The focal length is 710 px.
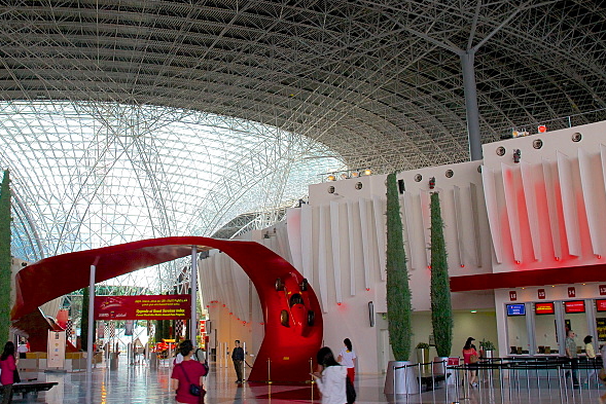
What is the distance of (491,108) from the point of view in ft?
177

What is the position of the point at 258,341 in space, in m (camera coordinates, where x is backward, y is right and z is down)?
(-40.60, -2.52, 7.87)

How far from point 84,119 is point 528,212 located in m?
43.2

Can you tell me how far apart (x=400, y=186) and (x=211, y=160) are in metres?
39.1

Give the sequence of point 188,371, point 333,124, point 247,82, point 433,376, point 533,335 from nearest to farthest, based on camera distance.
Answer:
point 188,371
point 433,376
point 533,335
point 247,82
point 333,124

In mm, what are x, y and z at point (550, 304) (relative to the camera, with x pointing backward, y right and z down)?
(-28107, 9434, 3902)

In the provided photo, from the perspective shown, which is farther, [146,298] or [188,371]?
[146,298]

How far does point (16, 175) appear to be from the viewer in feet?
211

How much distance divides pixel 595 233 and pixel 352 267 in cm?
1053

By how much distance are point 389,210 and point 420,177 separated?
9.96 metres

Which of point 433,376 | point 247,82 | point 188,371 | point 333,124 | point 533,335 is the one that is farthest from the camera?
point 333,124

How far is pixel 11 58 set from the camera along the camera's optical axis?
4270 centimetres

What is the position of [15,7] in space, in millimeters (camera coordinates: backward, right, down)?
(-36866, -15316, -10372)

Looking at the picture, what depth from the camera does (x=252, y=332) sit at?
4150 centimetres

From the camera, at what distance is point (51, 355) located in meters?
40.9

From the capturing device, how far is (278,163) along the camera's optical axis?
2518 inches

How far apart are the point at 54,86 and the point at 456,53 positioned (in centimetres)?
2686

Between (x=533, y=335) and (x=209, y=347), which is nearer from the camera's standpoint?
(x=533, y=335)

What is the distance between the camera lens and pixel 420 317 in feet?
111

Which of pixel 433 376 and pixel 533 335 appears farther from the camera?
pixel 533 335

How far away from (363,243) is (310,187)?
14.0 ft

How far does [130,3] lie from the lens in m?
38.0

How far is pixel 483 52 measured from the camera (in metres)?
45.6
